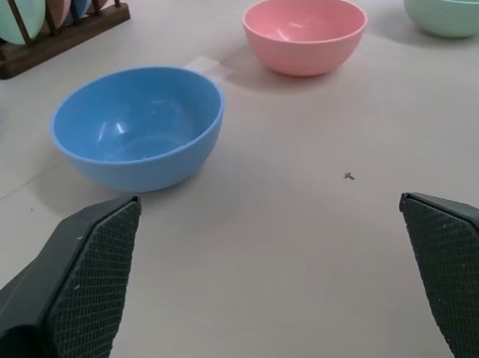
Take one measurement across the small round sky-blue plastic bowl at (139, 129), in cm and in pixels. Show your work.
Physical size ≈ 11.9 cm
Edge pixels: (51, 129), (219, 129)
Size in the image = 219 - 51 = 168 px
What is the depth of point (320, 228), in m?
0.268
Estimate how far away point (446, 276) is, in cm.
8.3
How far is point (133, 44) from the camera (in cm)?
50.9
